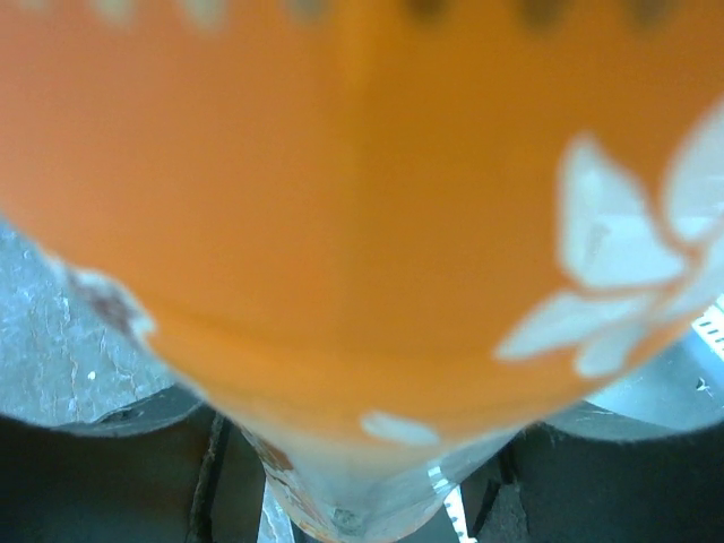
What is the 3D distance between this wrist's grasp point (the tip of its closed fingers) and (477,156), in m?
0.109

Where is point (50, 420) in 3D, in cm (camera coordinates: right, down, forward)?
(-28.0, 12.9, 38.5)

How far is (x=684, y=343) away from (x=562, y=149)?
0.559 meters

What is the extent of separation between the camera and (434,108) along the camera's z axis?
0.045 meters

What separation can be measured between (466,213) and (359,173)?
0.012m

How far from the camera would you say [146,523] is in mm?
29

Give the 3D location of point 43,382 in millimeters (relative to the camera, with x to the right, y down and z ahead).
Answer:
(-301, 102, 406)

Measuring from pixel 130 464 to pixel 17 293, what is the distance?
0.561 metres

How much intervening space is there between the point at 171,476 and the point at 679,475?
1.42 inches

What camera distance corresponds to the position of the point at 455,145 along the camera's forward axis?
4.5cm

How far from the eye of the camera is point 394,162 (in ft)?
0.150

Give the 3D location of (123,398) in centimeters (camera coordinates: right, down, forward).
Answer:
(-22.4, 11.5, 40.2)

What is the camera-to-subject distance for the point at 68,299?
467 millimetres

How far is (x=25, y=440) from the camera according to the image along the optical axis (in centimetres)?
3.4

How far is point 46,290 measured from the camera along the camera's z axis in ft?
1.549

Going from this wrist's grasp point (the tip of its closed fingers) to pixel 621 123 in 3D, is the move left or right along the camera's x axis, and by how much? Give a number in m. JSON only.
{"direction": "right", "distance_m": 0.028}

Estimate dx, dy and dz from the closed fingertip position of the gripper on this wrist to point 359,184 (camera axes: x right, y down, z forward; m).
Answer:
(0.001, -0.028, -0.103)

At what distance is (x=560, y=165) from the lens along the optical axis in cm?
4.6

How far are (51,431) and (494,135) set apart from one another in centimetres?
4.7

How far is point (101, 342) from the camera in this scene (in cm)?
43.7
